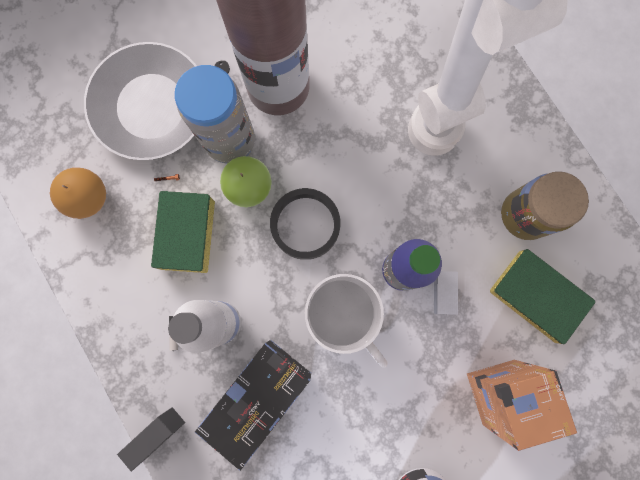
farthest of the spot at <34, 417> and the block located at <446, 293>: the spot at <34, 417>
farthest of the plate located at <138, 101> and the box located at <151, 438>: the plate
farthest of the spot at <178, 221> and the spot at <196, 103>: the spot at <178, 221>
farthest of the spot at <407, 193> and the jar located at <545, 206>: the spot at <407, 193>
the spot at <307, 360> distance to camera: 66.4 centimetres
